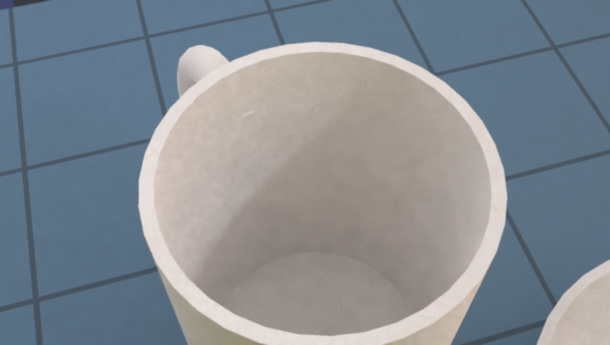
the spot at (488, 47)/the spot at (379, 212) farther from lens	The spot at (488, 47).
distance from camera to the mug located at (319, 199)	8 inches.
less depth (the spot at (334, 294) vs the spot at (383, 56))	The spot at (383, 56).
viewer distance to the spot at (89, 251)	10 inches.
